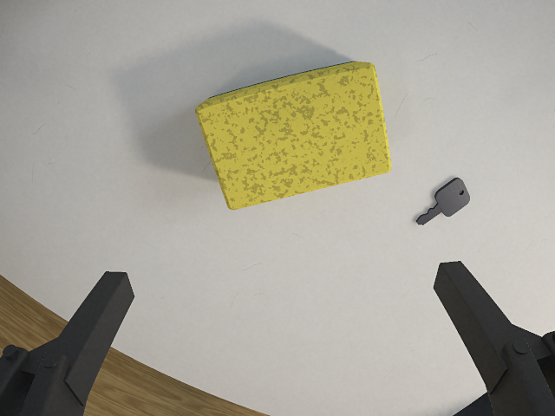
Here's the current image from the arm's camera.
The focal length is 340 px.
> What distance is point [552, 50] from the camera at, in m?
0.165
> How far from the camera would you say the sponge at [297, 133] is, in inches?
6.3
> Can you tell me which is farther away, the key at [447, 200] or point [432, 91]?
key at [447, 200]
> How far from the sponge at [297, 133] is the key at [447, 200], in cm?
12.4
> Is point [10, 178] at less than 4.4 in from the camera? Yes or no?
No.
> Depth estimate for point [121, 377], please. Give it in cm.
48.5
